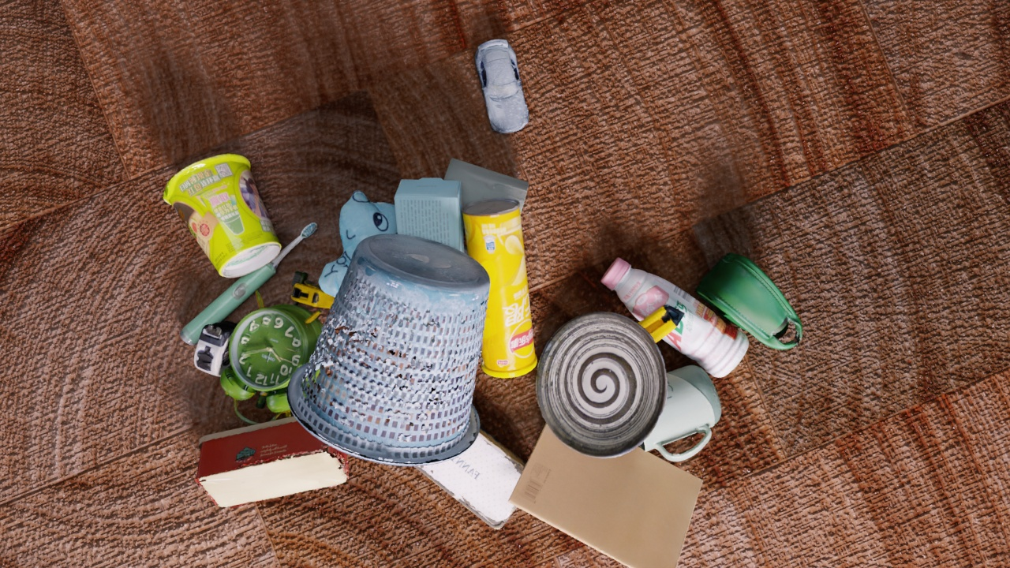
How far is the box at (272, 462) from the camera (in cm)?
88.6
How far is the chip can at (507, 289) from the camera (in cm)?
88.2
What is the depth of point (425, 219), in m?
0.863
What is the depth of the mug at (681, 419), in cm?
90.4
